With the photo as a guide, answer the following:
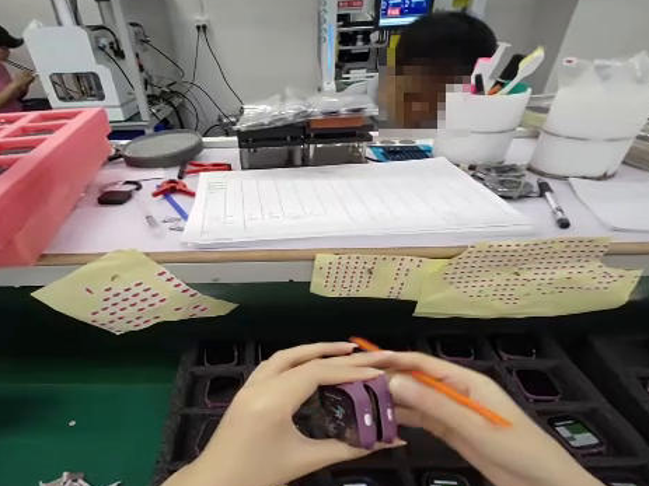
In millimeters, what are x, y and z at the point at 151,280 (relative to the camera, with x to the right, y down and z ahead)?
(-159, 46, 389)

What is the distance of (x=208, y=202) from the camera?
17.68 inches

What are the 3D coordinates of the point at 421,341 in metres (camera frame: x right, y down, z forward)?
(0.115, 0.160, 0.550)

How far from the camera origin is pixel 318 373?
0.812 feet

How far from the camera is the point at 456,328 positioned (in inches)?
23.01

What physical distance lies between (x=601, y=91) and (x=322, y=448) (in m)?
0.505

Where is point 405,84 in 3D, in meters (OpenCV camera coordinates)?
(0.164, -0.448, 1.039)

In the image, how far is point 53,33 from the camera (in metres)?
1.984

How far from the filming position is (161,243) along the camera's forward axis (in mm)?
383

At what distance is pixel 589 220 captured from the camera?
430mm

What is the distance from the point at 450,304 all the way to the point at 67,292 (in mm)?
361

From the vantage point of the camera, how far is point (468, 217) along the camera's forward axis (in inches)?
16.83

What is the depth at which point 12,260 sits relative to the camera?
33.1 cm

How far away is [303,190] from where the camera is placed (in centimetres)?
48.4

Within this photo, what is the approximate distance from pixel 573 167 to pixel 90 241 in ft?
1.661
